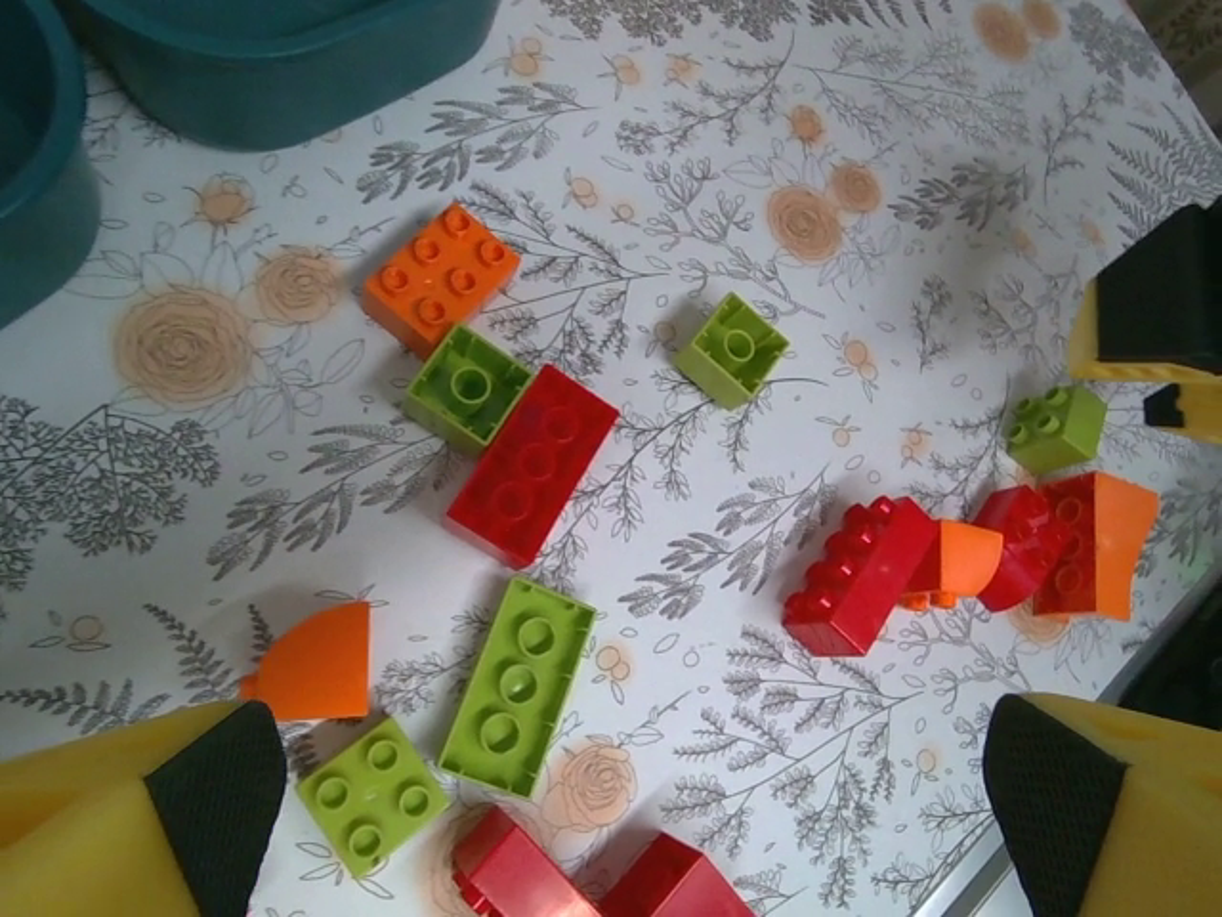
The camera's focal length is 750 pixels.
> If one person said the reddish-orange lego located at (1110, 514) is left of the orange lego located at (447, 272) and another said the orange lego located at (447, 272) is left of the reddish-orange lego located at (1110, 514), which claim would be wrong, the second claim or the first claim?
the first claim
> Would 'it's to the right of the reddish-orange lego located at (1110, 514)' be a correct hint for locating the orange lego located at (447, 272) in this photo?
no
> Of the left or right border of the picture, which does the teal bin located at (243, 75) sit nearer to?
left
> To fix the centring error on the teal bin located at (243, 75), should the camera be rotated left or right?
left
